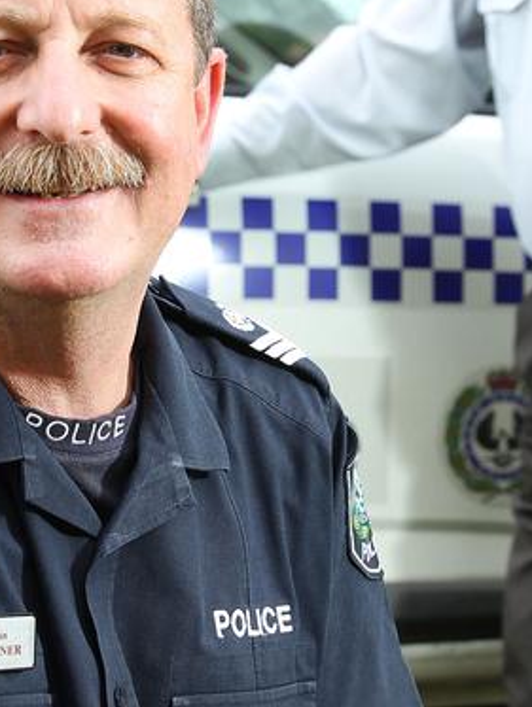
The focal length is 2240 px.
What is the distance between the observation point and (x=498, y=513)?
3351 millimetres

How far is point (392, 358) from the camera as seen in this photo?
10.5 feet

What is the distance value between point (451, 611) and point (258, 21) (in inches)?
36.0

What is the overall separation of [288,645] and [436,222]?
1.66 m

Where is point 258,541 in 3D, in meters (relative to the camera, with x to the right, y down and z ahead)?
(-0.01, 0.14, 1.68)

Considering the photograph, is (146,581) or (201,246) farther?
(201,246)

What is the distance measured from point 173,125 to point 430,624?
179 cm

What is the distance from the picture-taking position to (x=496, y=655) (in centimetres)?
337

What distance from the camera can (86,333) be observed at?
1608mm

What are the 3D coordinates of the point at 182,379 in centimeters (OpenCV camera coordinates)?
(-6, 2, 169)

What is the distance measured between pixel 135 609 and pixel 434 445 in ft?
5.64

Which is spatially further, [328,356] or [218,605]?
[328,356]

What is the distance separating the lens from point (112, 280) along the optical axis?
1580 millimetres

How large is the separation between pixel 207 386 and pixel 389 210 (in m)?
1.51

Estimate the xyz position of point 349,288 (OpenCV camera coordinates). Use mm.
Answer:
(118, -92, 3170)

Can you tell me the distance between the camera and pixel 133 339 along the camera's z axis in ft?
5.53

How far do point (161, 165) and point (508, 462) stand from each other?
1804 millimetres

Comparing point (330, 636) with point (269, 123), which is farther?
point (269, 123)

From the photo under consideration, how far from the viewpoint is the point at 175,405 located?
166cm

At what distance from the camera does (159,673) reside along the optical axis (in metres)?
1.60

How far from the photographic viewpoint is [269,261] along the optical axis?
312 centimetres
